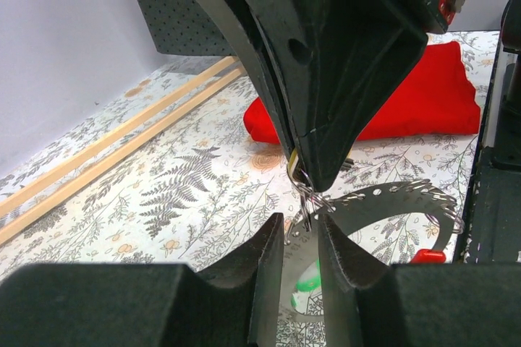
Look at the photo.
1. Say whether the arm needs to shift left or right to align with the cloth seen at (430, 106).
I'd say right.
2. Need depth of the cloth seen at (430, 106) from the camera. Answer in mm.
Close to 345 millimetres.
